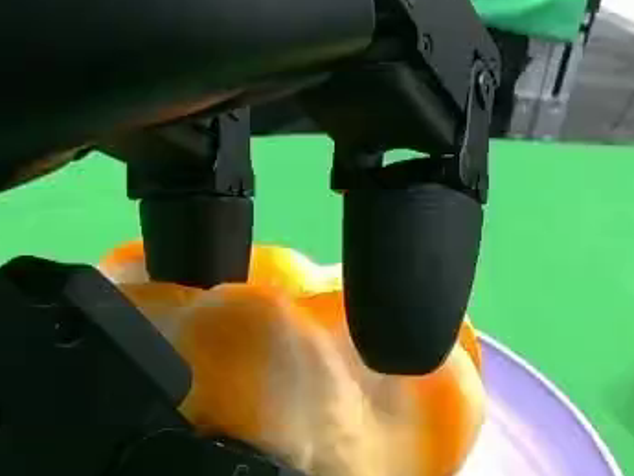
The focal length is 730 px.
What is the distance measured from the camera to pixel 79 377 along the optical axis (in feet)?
0.287

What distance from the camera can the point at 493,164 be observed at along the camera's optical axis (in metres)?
0.517

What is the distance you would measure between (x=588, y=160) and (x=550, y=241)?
16.1 centimetres

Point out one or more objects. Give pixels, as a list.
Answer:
- bread [287,405]

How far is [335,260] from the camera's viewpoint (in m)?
0.373

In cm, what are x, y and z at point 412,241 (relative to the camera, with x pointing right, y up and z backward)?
(1.6, -0.1, -12.3)

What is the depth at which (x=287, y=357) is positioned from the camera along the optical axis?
13.2 centimetres

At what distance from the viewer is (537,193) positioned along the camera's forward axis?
47.7 centimetres

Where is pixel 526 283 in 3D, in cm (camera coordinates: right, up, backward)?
(10.9, -2.4, -36.9)

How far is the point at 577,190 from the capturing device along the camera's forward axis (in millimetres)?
493

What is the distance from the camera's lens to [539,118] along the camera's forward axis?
904mm

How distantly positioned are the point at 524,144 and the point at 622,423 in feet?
1.062

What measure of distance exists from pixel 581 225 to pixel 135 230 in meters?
0.264

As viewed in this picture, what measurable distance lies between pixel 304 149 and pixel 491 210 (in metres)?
0.136

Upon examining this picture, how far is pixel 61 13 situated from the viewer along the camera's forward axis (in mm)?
63
